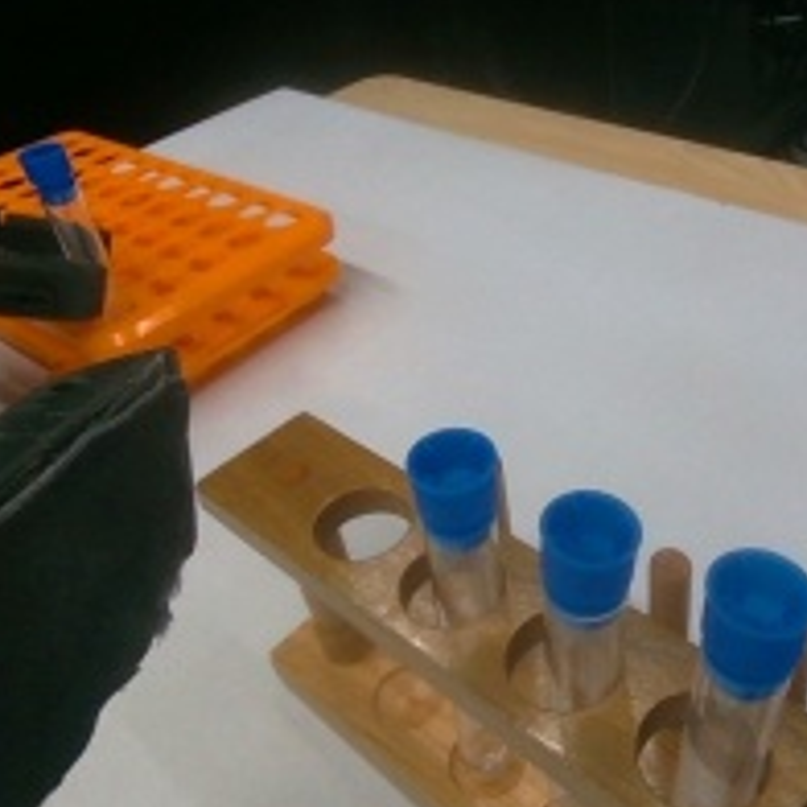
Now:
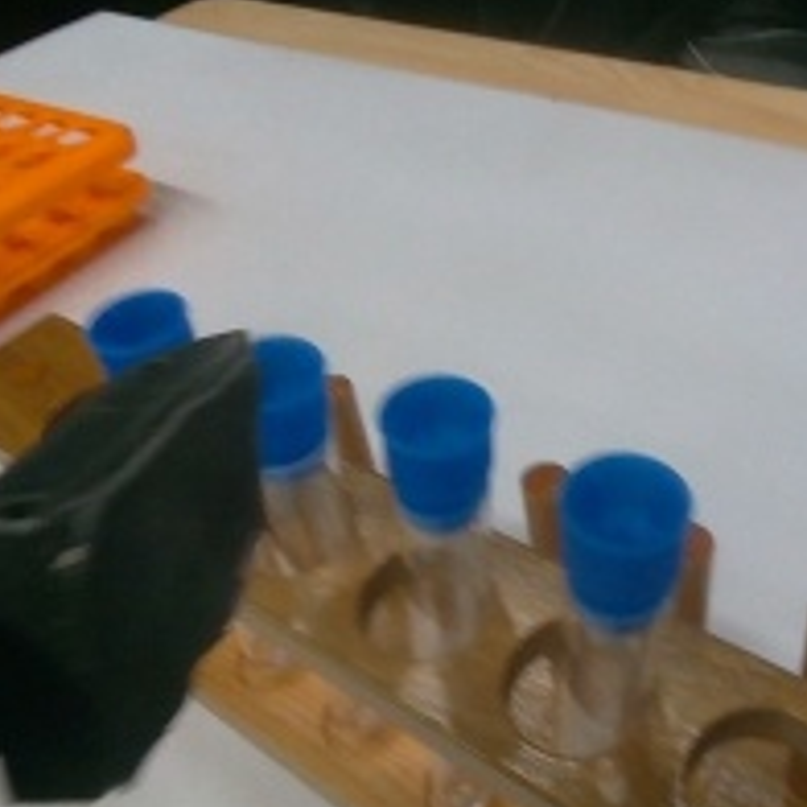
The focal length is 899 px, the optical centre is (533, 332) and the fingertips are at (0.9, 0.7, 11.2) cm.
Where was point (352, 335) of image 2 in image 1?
[525, 427]
